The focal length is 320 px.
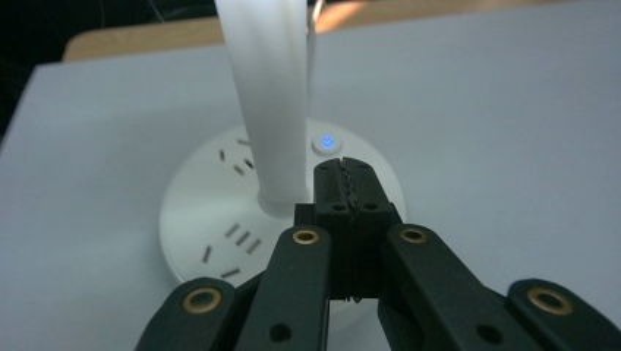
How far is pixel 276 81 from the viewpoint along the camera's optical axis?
3.57 inches

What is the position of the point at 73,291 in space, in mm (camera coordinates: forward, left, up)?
(153, 115, -56)

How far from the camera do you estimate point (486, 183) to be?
0.642ft

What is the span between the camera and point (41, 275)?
0.158 metres

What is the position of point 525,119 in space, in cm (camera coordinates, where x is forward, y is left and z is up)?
(23.2, -15.7, 4.2)

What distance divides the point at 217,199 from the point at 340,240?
0.089 metres

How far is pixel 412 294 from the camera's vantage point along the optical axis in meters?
0.060

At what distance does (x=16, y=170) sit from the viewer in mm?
199

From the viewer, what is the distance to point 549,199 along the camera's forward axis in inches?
7.42

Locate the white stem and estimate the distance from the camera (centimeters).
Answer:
[267, 94], 9.4 centimeters

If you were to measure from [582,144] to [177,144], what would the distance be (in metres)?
0.276

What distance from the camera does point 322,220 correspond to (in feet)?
0.259

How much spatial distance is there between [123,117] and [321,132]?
0.497 feet

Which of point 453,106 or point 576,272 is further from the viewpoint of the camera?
point 453,106

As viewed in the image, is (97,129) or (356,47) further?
(356,47)

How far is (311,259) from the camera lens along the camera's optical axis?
6.6cm

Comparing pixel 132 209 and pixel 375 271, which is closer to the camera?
pixel 375 271

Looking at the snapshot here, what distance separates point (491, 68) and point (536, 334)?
275 millimetres

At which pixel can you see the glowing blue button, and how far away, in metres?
[327, 141], 0.173 metres
